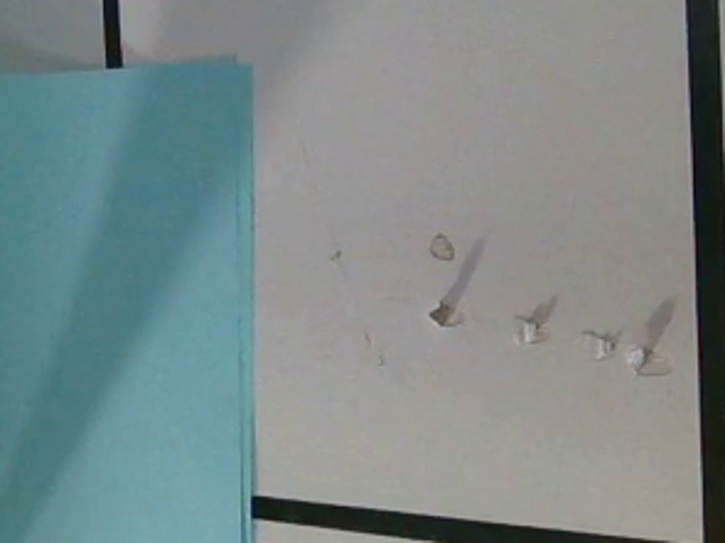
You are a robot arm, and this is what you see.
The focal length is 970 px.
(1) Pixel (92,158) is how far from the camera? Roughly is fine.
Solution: 7 in
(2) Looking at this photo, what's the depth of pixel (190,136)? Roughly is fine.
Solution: 6 in
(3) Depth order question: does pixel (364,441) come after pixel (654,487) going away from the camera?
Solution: yep
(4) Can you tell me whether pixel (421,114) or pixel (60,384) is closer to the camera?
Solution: pixel (421,114)
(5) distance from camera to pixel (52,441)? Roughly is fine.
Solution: 7 in
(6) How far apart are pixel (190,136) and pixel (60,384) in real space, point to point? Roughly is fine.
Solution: 2 in
